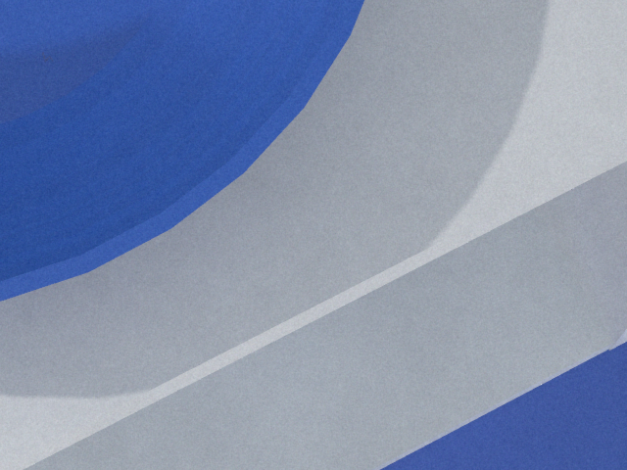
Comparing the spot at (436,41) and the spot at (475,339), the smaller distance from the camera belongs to the spot at (436,41).
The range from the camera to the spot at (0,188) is 27.8 cm.
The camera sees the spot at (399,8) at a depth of 29.8 cm.
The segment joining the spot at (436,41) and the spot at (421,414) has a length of 26.2 cm.
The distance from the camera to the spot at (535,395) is 55.5 cm.
